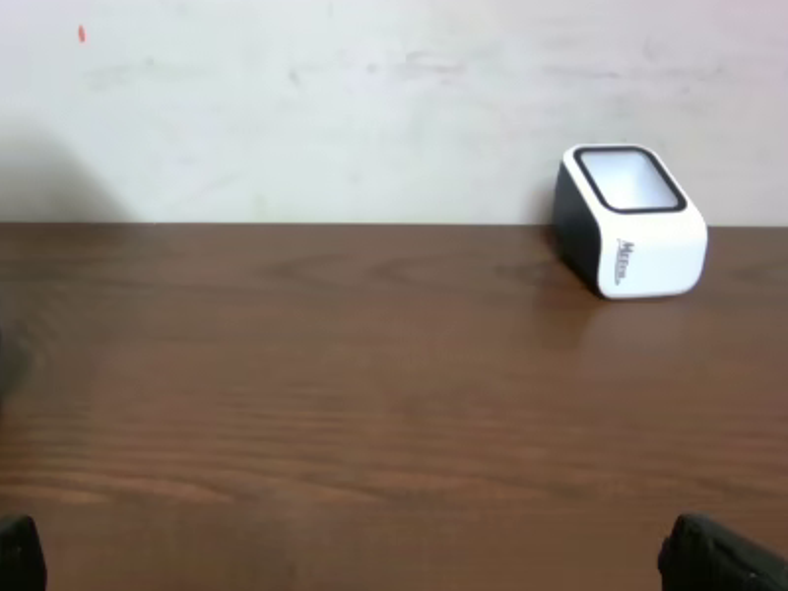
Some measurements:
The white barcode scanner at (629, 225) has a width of 11.5 cm.
